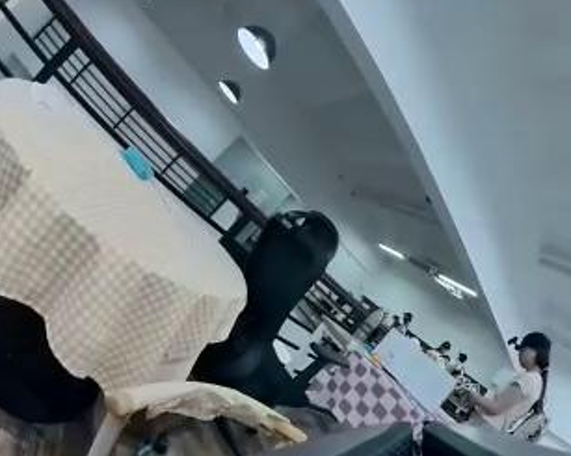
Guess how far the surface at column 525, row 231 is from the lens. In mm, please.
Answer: 2766 mm
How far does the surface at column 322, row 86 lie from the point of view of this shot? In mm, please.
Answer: 4572 mm
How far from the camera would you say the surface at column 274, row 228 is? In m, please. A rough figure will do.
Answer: 1.31 m
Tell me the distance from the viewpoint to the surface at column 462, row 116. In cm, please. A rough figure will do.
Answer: 210 cm
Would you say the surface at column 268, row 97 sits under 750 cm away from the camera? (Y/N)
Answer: Y
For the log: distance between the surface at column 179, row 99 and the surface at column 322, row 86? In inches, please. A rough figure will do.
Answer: 118 in
